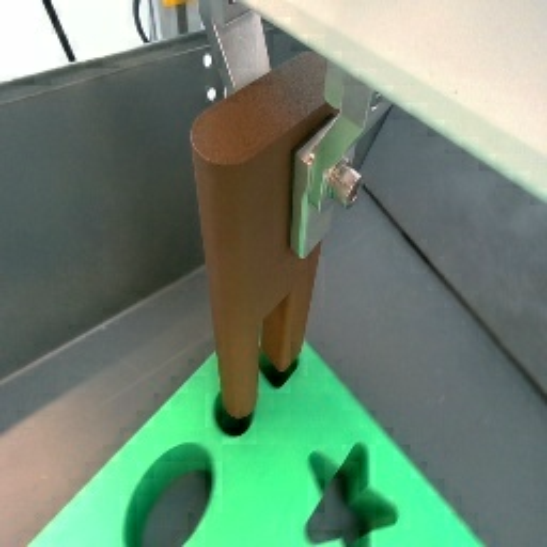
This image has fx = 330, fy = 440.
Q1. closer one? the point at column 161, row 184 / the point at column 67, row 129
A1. The closer one is the point at column 67, row 129.

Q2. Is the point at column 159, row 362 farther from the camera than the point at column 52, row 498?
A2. yep

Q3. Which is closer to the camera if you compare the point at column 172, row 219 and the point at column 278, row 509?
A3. The nearer one is the point at column 278, row 509.

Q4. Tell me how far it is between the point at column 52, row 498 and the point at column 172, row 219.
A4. About 17.7 cm, straight-line.

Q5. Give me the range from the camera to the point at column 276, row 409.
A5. Roughly 21.9 cm from the viewpoint.

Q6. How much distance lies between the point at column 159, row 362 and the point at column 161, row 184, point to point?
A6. That's roughly 11.1 cm.

